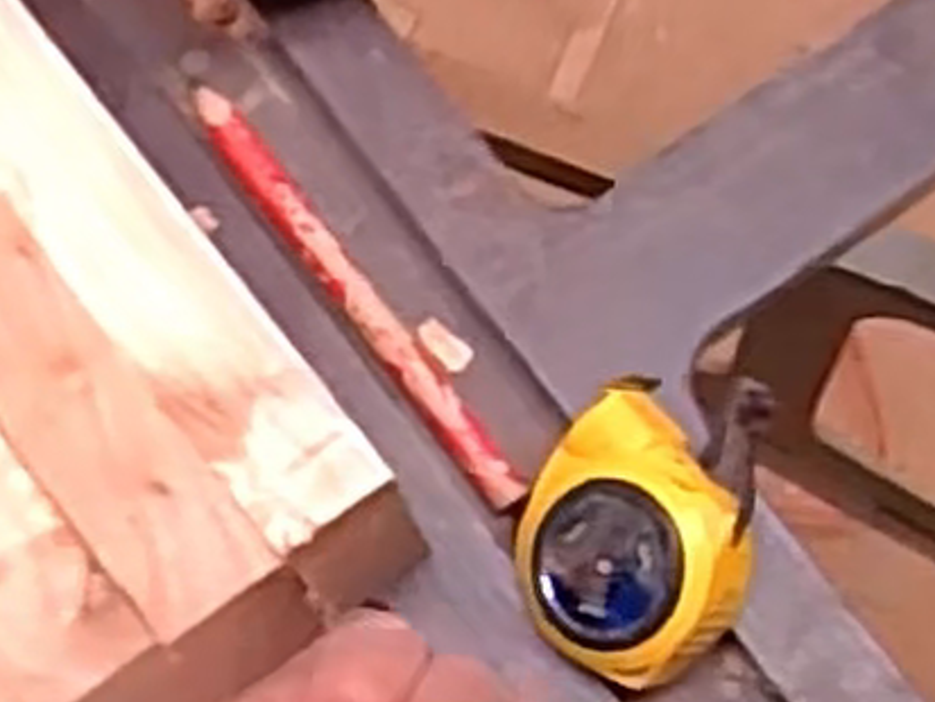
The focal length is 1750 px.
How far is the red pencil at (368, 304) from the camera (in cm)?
46.2
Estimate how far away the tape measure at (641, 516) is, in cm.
42.9
